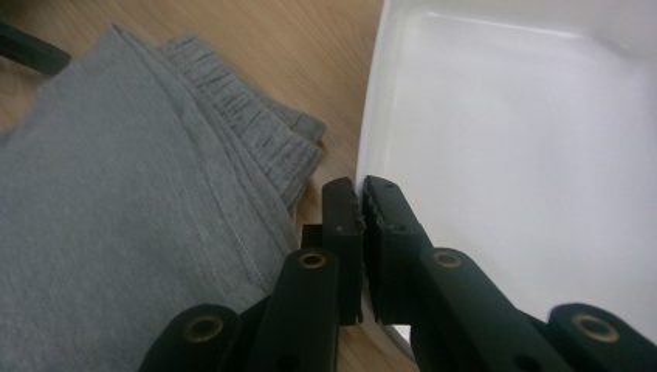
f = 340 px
Looking at this photo, would you say pixel 364,42 is nearer to the camera than pixel 617,194?
Answer:
no
Does the camera see the thin white wall near 526,155 from a shorter distance than pixel 211,48?
Answer:
yes
From where the camera stands, is pixel 428,217 or pixel 149,48 closer?
Answer:
pixel 428,217
Has pixel 414,42 got more than 0.17 meters of space between it and the camera?
Answer:
yes
Find the distance between pixel 248,124 and the camera. Use meters. Just the number.
Answer:
0.219
